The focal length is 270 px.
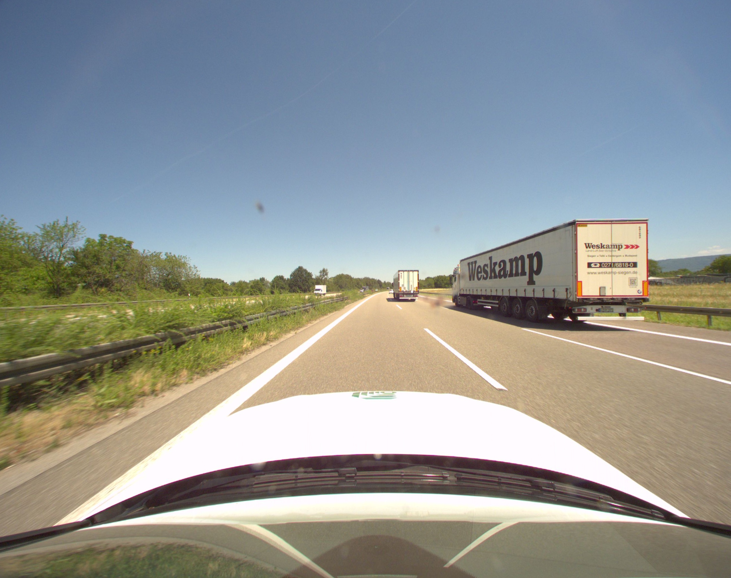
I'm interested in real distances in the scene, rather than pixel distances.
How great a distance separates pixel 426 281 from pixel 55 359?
32.0 m

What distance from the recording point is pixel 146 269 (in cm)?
4274

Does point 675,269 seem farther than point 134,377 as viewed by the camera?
Yes

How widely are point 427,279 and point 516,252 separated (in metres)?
19.5

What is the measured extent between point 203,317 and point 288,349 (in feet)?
7.07

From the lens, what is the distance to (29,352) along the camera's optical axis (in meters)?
3.39

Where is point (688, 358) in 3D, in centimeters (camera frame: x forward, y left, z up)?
(585, -679, -149)

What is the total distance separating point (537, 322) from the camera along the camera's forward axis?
483 inches

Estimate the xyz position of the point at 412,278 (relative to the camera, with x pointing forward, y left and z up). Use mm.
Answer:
(33723, -5119, 1032)

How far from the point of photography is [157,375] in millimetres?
4502

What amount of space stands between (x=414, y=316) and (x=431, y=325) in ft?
12.9

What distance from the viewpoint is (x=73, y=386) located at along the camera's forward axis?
153 inches

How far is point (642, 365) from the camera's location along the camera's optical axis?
5374 mm

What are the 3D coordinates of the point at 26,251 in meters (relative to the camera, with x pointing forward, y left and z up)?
(28.45, 35.79, 3.71)

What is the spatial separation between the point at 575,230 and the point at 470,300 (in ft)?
38.0

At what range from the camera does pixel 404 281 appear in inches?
1328

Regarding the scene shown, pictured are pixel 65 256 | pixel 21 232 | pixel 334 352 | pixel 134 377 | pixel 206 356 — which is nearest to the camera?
pixel 134 377

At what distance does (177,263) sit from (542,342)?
5146 cm

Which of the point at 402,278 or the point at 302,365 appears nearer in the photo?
the point at 302,365

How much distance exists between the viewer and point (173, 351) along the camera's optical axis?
204 inches

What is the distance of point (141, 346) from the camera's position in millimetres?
5030

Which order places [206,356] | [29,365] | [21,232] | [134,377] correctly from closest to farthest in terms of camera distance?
[29,365]
[134,377]
[206,356]
[21,232]

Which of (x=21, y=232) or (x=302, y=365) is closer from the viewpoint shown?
(x=302, y=365)
